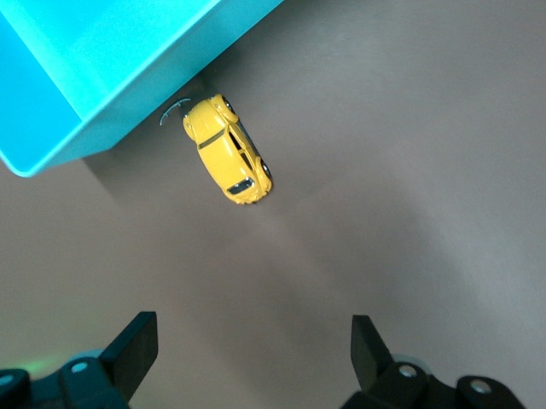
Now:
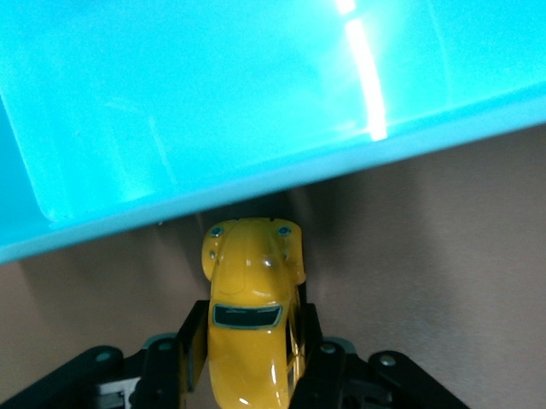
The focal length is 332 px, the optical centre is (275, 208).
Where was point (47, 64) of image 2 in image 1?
[73, 61]
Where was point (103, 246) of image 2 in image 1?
[135, 149]
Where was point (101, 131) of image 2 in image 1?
[113, 86]
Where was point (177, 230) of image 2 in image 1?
[169, 124]
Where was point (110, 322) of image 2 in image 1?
[153, 192]
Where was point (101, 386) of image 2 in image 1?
on the gripper
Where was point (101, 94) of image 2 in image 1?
[106, 66]
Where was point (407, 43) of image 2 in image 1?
out of view
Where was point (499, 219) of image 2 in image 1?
[319, 53]
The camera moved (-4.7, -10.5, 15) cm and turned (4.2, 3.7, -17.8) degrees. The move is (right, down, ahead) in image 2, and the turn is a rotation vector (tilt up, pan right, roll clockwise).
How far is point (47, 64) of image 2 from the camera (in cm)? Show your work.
Same point in image 1: (73, 61)
Lens distortion: small
With the camera's turn undone = (73, 61) rotated by (-4.2, -3.7, 17.8) degrees = (103, 27)
Shift in x = 103 - 47 = 56 px
Pixels from centre = 103 - 275 = -172 px
Depth = (focal length * move right - pixels from centre * move ahead) / shift = (332 * (-4.7) - (-172) * 15) / 56 = (-1560.4 - (-2580)) / 56 = 1019.6 / 56 = 18.2 cm
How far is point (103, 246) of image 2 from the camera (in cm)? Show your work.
Same point in image 1: (135, 149)
Lens distortion: small
With the camera's turn undone = (135, 149) rotated by (-4.2, -3.7, 17.8) degrees = (133, 129)
Shift in y = 129 - 246 = -117 px
Pixels from centre = 129 - 208 = -79 px
Depth = (focal length * move down - pixels from centre * move ahead) / shift = (332 * (-10.5) - (-79) * 15) / (-117) = (-3486 - (-1185)) / (-117) = -2301 / (-117) = 19.7 cm
